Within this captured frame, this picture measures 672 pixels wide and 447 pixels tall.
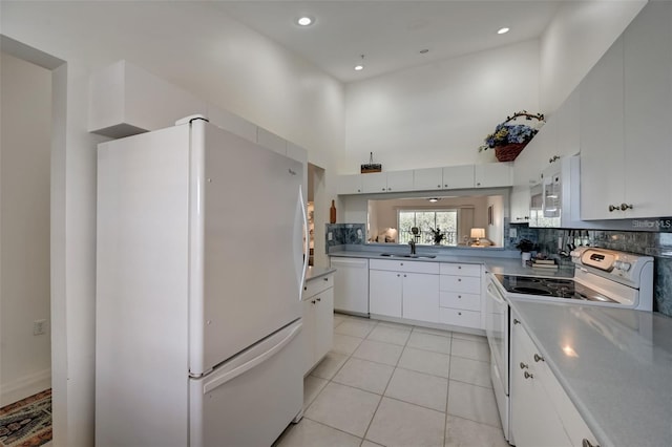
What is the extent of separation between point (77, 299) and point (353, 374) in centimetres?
206

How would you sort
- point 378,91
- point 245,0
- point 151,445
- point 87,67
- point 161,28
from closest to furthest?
point 151,445 → point 87,67 → point 161,28 → point 245,0 → point 378,91

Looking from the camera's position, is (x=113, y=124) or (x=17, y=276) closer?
(x=113, y=124)

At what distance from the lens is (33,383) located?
6.89ft

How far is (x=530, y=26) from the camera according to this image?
3057 mm

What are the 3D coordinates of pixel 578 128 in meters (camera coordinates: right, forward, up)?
(1.44, 1.60, 0.56)

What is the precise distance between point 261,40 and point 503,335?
11.4 ft

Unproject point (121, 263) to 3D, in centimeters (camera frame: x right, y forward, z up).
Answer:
(-106, 134, -20)

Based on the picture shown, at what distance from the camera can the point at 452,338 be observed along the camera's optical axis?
3.17 m

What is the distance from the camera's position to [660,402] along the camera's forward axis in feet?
2.32

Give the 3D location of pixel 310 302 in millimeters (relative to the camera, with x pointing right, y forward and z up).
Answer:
(-214, 2246, -659)

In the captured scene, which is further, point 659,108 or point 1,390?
point 1,390

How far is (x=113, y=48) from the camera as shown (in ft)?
5.49

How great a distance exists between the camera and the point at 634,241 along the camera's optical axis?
158 centimetres

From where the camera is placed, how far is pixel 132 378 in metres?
1.28

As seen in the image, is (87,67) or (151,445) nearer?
(151,445)

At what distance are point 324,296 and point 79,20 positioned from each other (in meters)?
2.44

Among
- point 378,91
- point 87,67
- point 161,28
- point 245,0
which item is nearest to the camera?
point 87,67

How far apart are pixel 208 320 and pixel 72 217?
0.99m

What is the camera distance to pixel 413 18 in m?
2.81

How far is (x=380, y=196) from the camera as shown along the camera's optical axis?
4.27m

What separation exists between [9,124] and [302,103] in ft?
8.62

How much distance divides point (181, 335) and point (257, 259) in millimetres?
469
